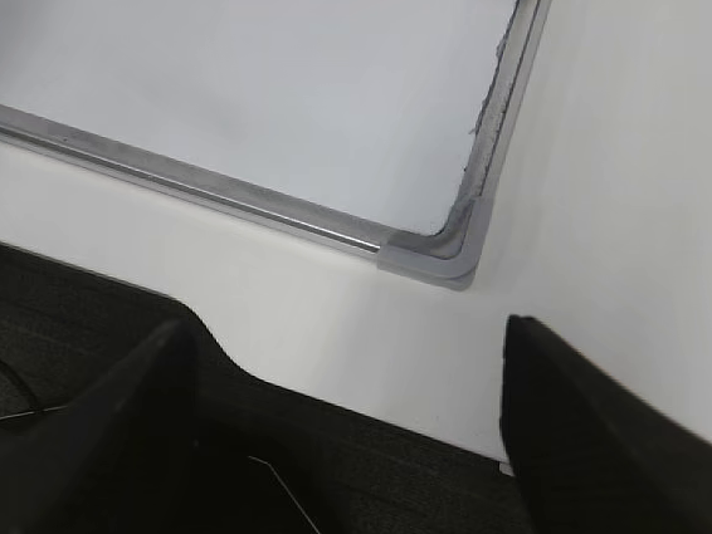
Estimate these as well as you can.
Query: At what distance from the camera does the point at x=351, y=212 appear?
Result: In camera coordinates, the point at x=351, y=212 has a depth of 0.332 m.
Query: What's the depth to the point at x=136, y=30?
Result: The estimated depth of the point at x=136, y=30 from the camera is 0.370 m.
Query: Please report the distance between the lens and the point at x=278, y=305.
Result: The point at x=278, y=305 lies at roughly 0.329 m from the camera.
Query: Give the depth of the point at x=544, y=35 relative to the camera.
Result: From the lens, the point at x=544, y=35 is about 0.360 m away.
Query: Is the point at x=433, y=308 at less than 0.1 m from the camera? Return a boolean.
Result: False
